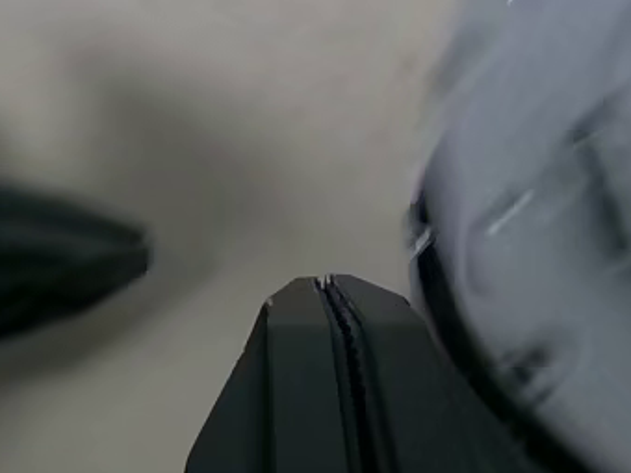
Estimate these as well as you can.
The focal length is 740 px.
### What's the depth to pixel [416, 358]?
Approximately 73 millimeters

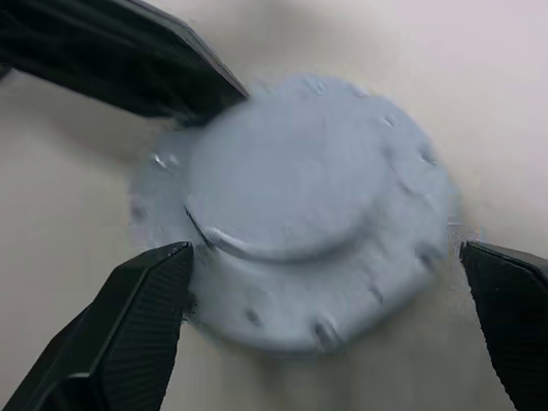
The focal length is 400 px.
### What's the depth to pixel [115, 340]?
Approximately 61 millimeters

